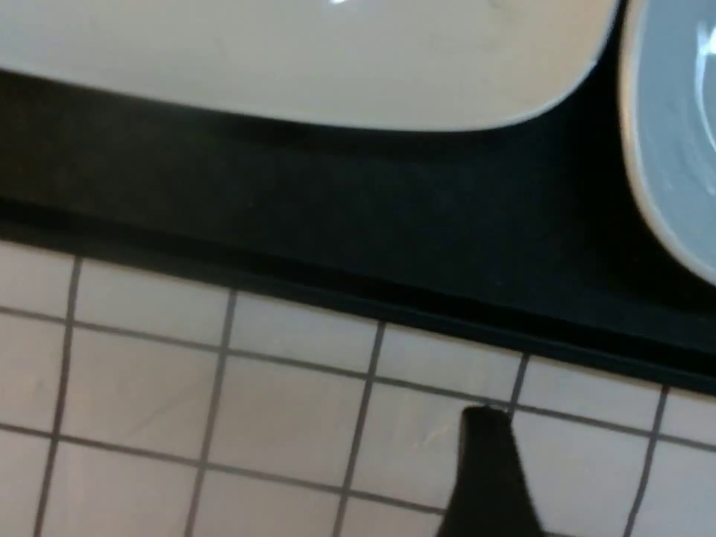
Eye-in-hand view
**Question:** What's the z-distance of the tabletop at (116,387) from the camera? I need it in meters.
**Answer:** 0.201

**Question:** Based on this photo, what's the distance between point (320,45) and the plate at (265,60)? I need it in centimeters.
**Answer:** 1.5

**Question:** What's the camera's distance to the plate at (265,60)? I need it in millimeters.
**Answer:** 185

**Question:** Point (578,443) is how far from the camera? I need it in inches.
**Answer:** 8.0

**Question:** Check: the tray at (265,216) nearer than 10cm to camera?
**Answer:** nope

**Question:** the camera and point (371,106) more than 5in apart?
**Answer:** yep

